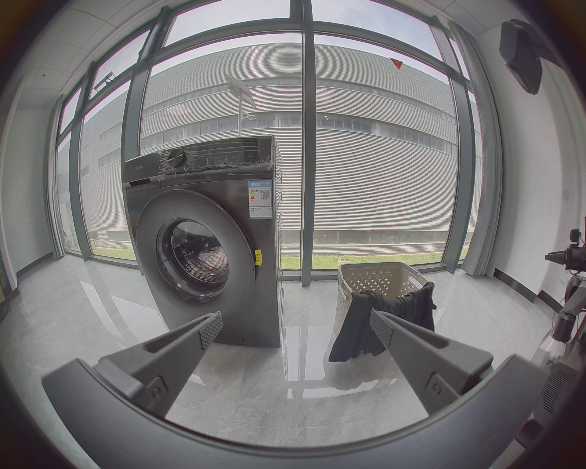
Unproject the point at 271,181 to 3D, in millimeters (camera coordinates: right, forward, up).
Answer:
(-57, 417, 143)

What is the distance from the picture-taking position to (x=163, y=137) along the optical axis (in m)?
0.92

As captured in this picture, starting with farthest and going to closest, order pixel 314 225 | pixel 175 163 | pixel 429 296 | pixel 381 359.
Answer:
1. pixel 314 225
2. pixel 381 359
3. pixel 429 296
4. pixel 175 163

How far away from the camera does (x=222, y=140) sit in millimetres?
383

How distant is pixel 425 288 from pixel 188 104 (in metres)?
1.79

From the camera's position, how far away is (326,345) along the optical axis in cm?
63.9

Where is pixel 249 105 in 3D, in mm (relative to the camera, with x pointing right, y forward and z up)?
(-297, 879, 879)

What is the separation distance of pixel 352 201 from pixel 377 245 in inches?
17.28

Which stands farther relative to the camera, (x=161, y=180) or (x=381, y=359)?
(x=381, y=359)

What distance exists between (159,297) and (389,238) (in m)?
1.55

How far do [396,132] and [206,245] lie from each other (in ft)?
4.64

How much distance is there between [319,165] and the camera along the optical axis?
3.335ft

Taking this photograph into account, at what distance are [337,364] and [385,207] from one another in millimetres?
1084

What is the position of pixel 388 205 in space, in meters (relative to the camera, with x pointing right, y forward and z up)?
(0.736, 1.099, 0.222)

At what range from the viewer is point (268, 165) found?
0.40m

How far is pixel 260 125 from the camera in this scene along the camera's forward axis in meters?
0.92

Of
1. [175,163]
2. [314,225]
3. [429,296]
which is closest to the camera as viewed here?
[175,163]

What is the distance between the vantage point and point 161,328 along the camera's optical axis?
2.075ft

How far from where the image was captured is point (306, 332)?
2.377ft

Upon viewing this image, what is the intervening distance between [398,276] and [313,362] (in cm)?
58.0

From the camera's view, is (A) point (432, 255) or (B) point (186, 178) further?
(A) point (432, 255)

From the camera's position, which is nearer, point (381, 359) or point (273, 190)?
point (273, 190)

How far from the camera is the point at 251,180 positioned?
41.1 cm
